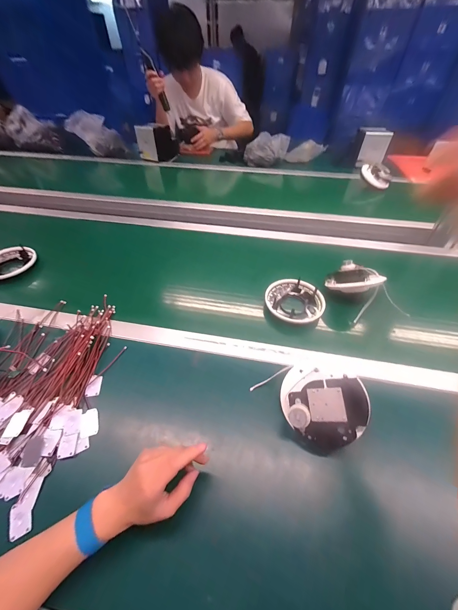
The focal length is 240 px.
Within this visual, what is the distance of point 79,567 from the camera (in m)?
0.273

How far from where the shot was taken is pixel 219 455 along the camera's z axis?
363 millimetres

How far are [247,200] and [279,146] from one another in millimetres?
321

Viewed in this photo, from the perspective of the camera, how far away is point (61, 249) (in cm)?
84.2

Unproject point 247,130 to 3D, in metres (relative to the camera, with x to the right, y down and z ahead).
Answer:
(0.105, -0.993, 1.353)

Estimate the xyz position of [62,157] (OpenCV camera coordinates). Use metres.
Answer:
(-0.934, -0.828, 1.333)

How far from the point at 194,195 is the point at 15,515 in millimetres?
1525

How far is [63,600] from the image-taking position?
0.259 meters

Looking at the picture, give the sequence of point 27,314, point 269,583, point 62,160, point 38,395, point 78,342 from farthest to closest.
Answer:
1. point 62,160
2. point 27,314
3. point 78,342
4. point 38,395
5. point 269,583

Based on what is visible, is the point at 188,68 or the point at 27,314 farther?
the point at 188,68

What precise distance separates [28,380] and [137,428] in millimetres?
214

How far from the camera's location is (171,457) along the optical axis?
270mm

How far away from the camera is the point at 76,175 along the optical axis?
1385 mm

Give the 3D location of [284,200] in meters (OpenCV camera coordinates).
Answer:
(0.297, -0.557, 1.274)

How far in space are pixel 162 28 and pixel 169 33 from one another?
0.031 metres

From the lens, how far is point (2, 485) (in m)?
0.333

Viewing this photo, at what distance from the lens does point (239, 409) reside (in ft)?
1.816

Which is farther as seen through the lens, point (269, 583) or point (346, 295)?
point (346, 295)

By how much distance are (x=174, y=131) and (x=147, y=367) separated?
56.26 inches

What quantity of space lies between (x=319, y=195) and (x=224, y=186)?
2.244ft

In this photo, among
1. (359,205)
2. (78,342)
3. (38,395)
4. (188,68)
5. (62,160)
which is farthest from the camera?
(62,160)

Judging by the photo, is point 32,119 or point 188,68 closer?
point 188,68

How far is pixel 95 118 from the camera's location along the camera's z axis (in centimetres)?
119.0
